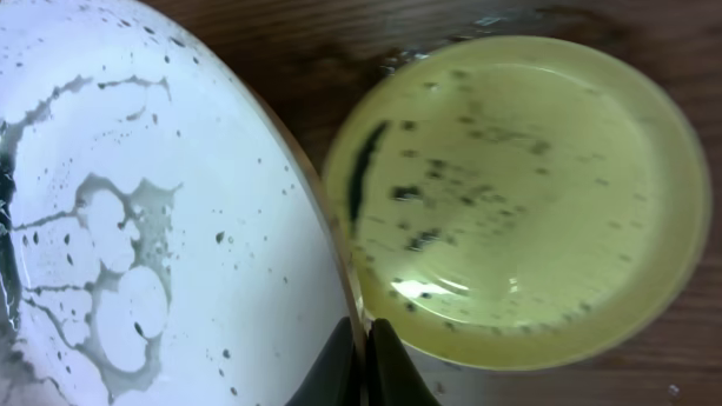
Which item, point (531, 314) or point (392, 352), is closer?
point (392, 352)

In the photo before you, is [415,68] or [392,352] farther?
[415,68]

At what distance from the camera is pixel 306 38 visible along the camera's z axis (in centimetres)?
19.9

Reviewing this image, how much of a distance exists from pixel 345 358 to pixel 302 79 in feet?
0.557

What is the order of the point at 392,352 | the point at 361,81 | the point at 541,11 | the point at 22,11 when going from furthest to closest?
the point at 361,81 > the point at 541,11 > the point at 22,11 > the point at 392,352

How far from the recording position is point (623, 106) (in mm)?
177

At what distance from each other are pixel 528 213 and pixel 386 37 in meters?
0.118

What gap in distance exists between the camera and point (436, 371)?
264 millimetres

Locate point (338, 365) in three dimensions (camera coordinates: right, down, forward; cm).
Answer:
(-0.4, 2.9, 6.8)

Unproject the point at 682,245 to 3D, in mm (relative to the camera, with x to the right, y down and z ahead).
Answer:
(162, 21, 189)

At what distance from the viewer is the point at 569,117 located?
18.5 centimetres

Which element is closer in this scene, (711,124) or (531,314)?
(711,124)

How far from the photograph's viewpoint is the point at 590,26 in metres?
0.169

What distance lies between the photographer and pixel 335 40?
196 mm

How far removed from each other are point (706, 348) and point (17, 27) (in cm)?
34.1

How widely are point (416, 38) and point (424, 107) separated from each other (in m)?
0.034

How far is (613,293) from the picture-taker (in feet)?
0.655

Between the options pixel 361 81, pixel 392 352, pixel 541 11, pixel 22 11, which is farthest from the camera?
pixel 361 81

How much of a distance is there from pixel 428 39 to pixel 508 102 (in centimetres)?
5.1

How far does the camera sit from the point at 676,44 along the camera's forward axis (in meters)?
0.164

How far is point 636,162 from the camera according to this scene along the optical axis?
0.608ft

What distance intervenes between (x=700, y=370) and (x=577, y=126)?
0.165 meters

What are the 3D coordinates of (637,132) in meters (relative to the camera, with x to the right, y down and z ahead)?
(0.132, -0.034, 0.179)
